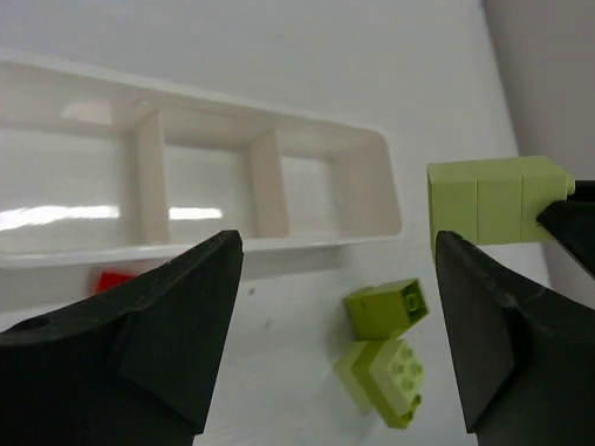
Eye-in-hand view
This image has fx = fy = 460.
**Question:** In comparison with the yellow-green lego at pixel (384, 311), is the white tray at pixel (114, 166) positioned left or right in the photo?
**Answer:** Left.

**Question:** Looking from the white tray at pixel (114, 166) in the image, is the yellow-green lego at pixel (384, 311) up or down?
**Answer:** Down.

